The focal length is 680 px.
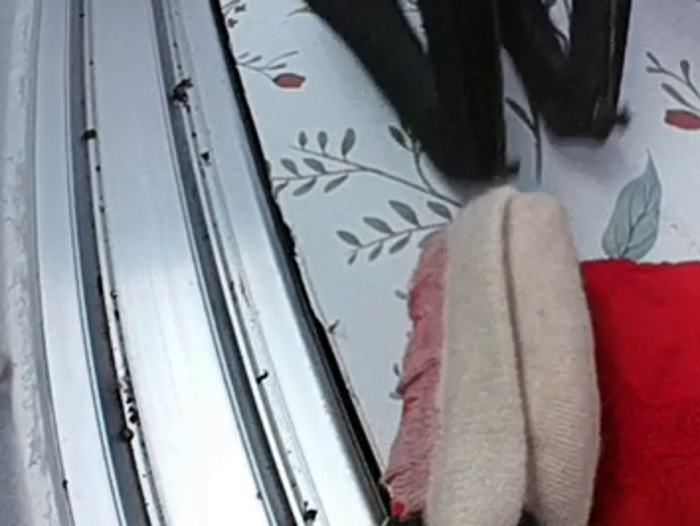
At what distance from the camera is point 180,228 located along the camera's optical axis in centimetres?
15.7

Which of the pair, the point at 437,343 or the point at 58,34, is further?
the point at 58,34

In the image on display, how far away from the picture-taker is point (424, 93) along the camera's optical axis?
11.6 centimetres

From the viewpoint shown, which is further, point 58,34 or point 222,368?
point 58,34

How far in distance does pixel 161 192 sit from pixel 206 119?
25mm

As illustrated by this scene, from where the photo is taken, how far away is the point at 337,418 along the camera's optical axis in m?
0.13

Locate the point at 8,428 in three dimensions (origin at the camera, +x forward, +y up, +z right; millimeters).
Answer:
(135, -37, -76)

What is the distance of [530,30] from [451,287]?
6.8 cm

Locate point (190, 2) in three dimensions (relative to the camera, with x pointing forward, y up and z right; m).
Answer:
(0.200, 0.081, -0.053)

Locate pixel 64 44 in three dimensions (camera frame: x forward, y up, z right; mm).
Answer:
(199, 68, -95)

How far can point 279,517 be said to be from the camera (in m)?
0.12

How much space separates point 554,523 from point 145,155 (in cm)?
13.3

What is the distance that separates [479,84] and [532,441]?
56 mm

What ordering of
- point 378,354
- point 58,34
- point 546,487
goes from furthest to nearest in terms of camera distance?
point 58,34, point 378,354, point 546,487

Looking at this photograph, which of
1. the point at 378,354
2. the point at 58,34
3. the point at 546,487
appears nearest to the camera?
the point at 546,487

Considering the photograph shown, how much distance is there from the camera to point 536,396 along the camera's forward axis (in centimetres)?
9.3

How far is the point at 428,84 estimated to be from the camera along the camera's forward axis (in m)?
0.12

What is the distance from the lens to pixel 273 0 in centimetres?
19.5

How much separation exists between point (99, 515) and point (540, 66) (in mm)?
132

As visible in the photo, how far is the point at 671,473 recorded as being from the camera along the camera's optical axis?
0.10 m

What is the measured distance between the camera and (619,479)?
0.344 feet

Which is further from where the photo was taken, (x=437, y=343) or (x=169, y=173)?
(x=169, y=173)

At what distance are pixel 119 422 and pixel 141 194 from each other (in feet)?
0.19
